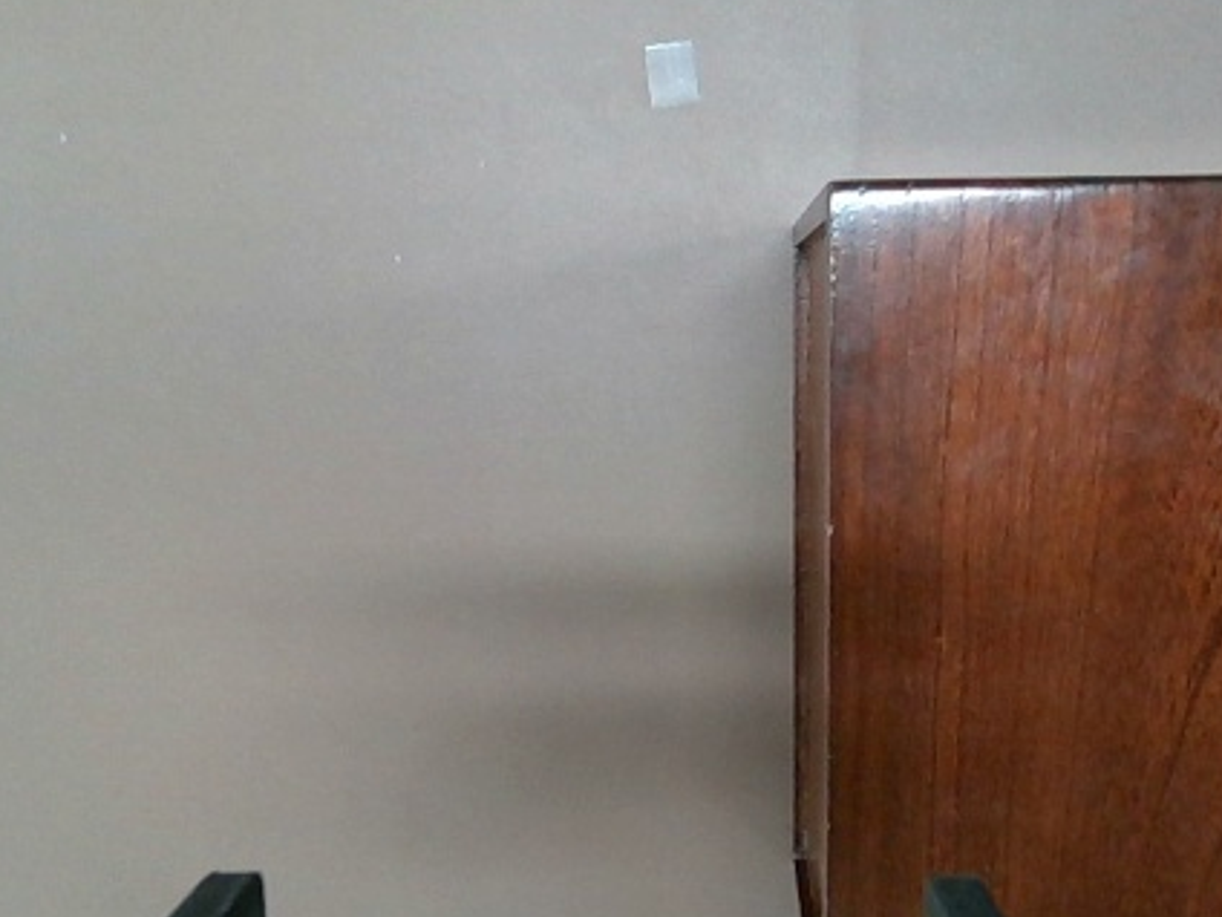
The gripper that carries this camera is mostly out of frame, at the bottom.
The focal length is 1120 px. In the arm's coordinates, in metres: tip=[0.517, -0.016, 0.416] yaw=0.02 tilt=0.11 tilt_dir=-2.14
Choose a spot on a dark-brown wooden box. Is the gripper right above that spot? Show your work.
Dark-brown wooden box: pixel (1191, 468)
Where the gripper would land: (695, 455)
Offset right in the picture ≈ 0.170 m
Offset up in the picture ≈ 0.027 m
Picture right, in the arm's axes = (cos(yaw), sin(yaw)) = (cos(0.02), sin(0.02)) = (1.000, 0.020)
Picture up, in the arm's axes = (-sin(yaw), cos(yaw)) = (-0.020, 1.000)
Move = offset right · picture right + offset up · picture up = 0.170 · (1.000, 0.020) + 0.027 · (-0.020, 1.000) = (0.169, 0.030) m
New position = tip + move = (0.517, -0.016) + (0.169, 0.030) = (0.686, 0.014) m
Distance to move = √(0.169² + 0.030²) = 0.172 m
Lined up (within 0.02 m)? 0.172 ≥ 0.02, so no
